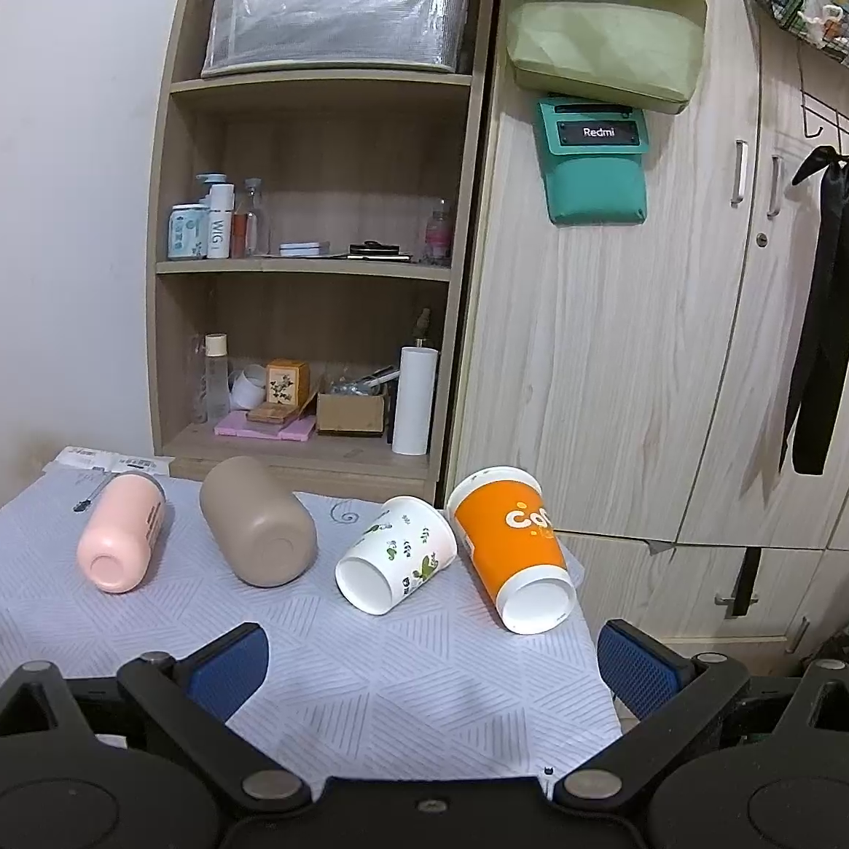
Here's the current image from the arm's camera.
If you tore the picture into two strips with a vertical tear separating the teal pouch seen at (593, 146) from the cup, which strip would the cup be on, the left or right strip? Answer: left
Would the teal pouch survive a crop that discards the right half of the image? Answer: no
